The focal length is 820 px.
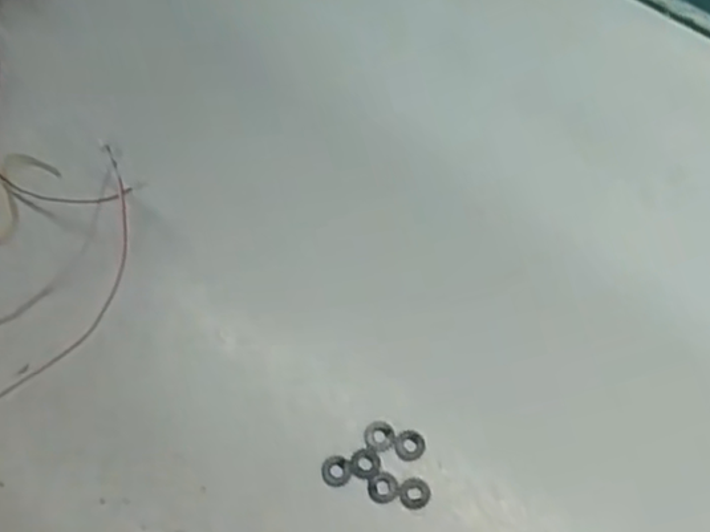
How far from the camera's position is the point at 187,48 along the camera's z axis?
0.373 m

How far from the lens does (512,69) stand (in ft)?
1.194

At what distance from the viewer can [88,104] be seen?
0.394m

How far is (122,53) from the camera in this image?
38.1cm

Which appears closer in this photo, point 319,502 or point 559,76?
point 319,502

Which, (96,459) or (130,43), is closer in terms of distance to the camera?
(96,459)

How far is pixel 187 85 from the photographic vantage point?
38.0 centimetres

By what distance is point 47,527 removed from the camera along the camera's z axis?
28.4 cm

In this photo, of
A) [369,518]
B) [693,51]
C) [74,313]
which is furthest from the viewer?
[693,51]

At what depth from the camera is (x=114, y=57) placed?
38.3 centimetres

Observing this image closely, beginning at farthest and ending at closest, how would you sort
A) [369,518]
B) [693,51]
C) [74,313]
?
[693,51]
[74,313]
[369,518]

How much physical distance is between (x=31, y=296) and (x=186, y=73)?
4.91 inches

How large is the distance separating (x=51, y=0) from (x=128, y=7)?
0.036 meters

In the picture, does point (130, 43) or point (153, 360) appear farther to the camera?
point (130, 43)

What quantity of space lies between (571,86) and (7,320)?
0.258 metres

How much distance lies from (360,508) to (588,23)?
23.0 centimetres

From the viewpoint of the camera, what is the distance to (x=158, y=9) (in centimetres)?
37.4

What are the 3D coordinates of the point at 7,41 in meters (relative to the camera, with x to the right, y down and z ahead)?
(-0.164, -0.106, 0.389)

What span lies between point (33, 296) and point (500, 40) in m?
0.219

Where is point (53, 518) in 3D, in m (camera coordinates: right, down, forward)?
(-0.103, 0.087, 0.285)

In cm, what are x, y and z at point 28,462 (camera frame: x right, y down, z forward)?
(-11.5, 6.9, 29.1)

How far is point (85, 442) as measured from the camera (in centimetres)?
29.2

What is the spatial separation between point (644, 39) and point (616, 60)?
0.58 inches
